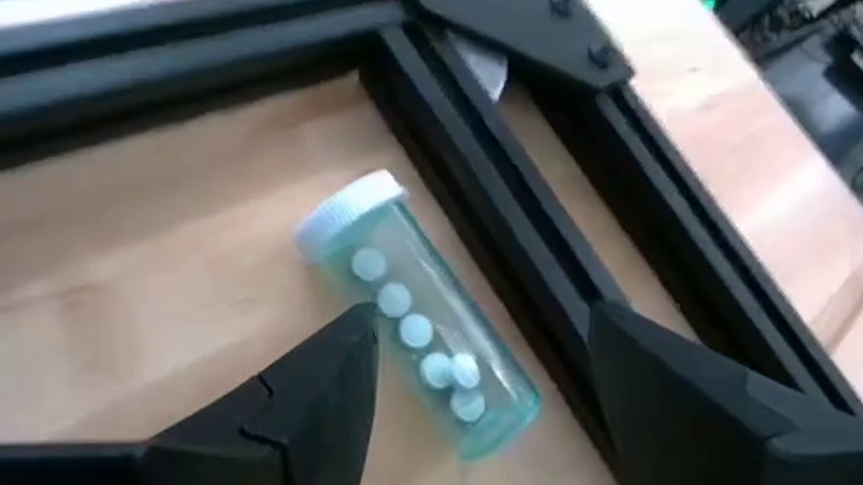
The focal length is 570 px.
Is the gripper located right or left of the teal bottle at (x=421, y=318) in the camera view?
right
Vertical direction only, in the image: which way is the black frame rail at (x=501, y=211) from the teal bottle at (x=421, y=318), up or down?
up
